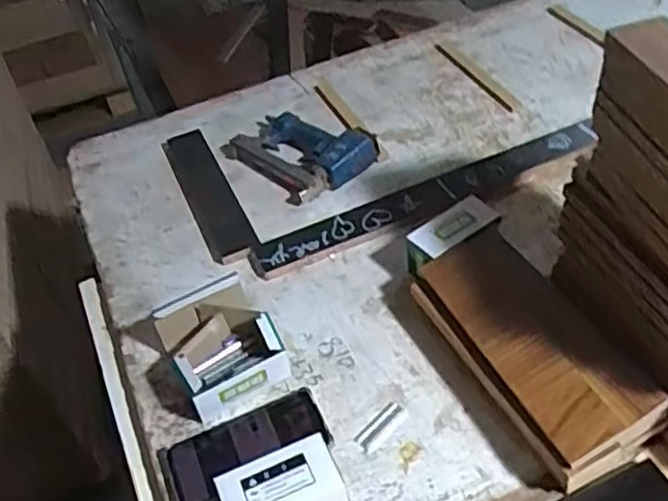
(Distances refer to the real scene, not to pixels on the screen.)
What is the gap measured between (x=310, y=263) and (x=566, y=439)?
0.396 m

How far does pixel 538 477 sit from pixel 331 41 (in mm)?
2331

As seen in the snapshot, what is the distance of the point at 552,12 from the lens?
1.289 metres

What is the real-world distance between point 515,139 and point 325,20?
1821mm

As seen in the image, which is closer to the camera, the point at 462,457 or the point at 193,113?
the point at 462,457

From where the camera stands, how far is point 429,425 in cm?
72.8

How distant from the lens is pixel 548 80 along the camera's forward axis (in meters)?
1.210

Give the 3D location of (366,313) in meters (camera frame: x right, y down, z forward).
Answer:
(0.040, 0.076, 0.844)

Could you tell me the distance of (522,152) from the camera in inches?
40.36

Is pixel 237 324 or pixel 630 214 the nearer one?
pixel 630 214

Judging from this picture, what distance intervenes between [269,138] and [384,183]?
198 millimetres

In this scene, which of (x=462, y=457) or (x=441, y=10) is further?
(x=441, y=10)

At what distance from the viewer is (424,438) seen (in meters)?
0.719

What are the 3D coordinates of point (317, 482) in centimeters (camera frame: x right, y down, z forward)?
(-1.6, 21.4, 64.2)

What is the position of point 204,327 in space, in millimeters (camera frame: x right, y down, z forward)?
(-148, 88, 798)

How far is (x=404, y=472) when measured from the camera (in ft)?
2.284

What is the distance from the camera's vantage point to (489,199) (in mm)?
959

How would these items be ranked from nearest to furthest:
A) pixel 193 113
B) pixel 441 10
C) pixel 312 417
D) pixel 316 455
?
pixel 316 455
pixel 312 417
pixel 193 113
pixel 441 10

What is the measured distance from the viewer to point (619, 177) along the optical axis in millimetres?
698

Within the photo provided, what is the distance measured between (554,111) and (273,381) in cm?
64.9

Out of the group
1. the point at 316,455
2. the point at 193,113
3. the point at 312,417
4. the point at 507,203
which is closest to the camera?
the point at 316,455

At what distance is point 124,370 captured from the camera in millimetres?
827

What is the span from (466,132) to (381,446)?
1.824ft
